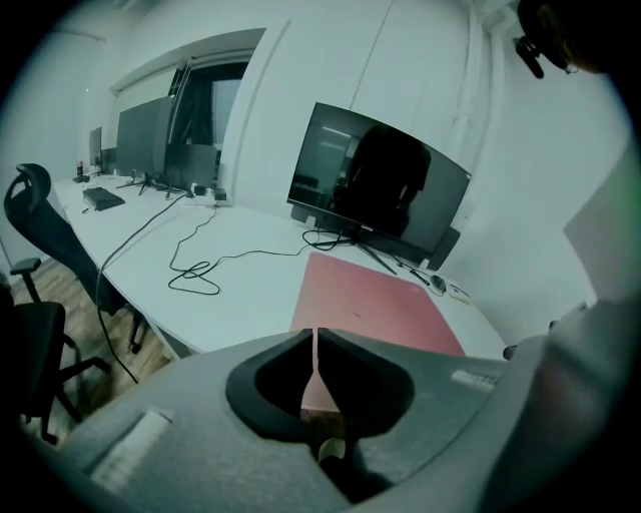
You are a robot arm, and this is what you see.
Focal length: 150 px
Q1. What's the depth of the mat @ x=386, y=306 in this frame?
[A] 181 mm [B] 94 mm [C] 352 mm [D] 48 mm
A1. [C]

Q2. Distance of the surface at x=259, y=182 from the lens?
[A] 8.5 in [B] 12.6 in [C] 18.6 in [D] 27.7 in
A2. [D]

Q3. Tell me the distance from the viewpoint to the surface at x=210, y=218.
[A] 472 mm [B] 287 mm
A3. [A]

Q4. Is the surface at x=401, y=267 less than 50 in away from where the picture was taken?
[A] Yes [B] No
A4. [A]

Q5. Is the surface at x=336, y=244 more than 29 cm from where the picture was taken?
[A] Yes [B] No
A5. [A]

